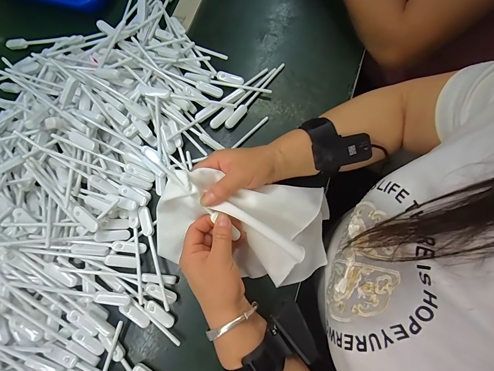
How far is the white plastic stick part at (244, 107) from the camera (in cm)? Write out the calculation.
Opposite edges: (282, 63), (226, 128)
Physical size ≈ 13.7 cm
Size in pixels = √((282 - 226)² + (128 - 63)²) = 86 px
Focal length ≈ 270 px
Depth = focal length · physical size / size in pixels = 270 · 13.7 / 86 = 43.0 cm
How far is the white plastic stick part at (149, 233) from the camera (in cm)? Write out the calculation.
Opposite edges: (143, 206), (165, 310)
Physical size ≈ 14.3 cm
Size in pixels = √((165 - 143)² + (310 - 206)²) = 106 px
Depth = focal length · physical size / size in pixels = 270 · 14.3 / 106 = 36.4 cm
